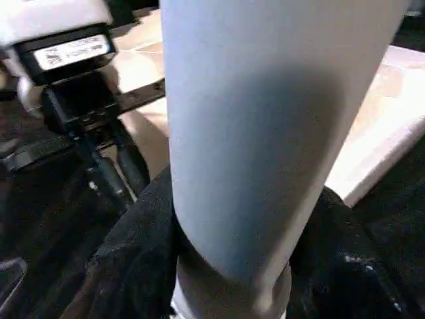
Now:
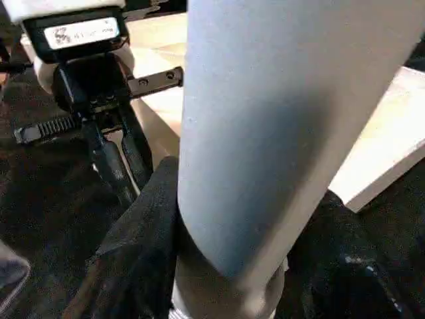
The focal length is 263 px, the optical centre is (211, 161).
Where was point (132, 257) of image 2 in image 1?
on the gripper
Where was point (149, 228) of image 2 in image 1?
on the gripper
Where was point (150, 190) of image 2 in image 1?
on the gripper
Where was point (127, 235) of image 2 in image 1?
on the gripper
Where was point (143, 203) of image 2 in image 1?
on the gripper
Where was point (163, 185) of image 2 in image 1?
on the gripper
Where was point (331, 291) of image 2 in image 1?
on the gripper
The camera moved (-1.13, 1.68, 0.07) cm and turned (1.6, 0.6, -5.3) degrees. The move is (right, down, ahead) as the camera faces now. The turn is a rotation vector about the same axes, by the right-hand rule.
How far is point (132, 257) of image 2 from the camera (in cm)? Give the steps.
Match in image 1: it moves with the camera, so can't triangulate
Estimated depth ≈ 6.3 cm
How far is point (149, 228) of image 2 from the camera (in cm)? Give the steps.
Match in image 1: it moves with the camera, so can't triangulate
Estimated depth ≈ 7.2 cm
